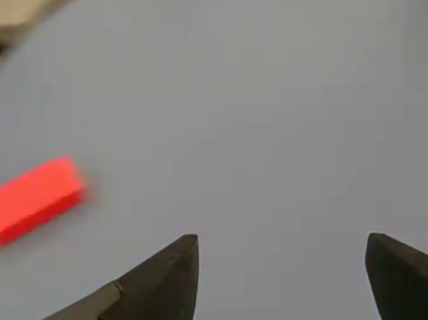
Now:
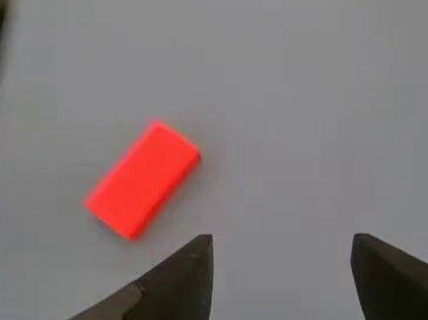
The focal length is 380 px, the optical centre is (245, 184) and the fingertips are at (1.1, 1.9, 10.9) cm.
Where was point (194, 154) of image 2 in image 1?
[80, 187]
